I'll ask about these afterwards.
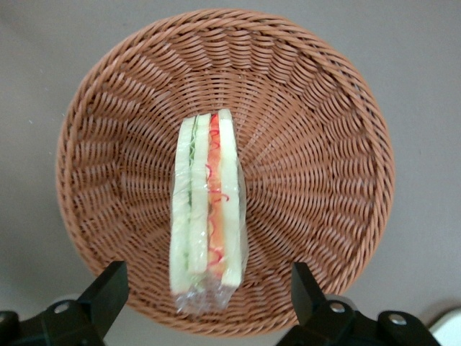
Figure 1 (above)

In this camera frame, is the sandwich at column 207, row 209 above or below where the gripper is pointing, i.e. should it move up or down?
up

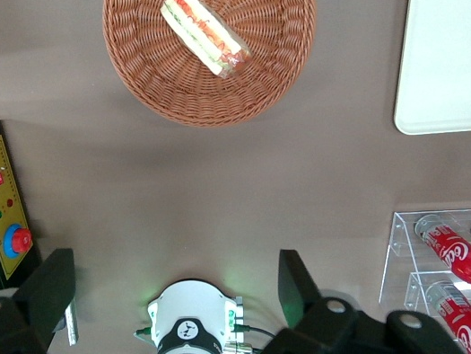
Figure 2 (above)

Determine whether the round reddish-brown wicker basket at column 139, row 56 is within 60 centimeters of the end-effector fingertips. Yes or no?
Yes.

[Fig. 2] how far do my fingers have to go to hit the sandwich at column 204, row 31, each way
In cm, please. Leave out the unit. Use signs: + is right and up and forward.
(1.4, 14.6, 30.6)

